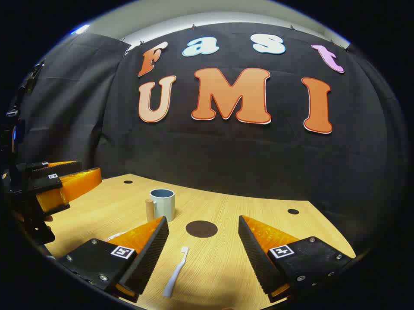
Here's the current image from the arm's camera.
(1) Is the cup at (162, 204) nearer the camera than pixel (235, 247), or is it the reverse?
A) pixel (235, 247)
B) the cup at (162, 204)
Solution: A
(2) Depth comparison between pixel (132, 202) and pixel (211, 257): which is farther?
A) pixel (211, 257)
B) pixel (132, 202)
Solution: B
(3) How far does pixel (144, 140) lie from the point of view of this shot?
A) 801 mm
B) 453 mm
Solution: A
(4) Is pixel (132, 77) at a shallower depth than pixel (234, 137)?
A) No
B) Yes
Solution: A
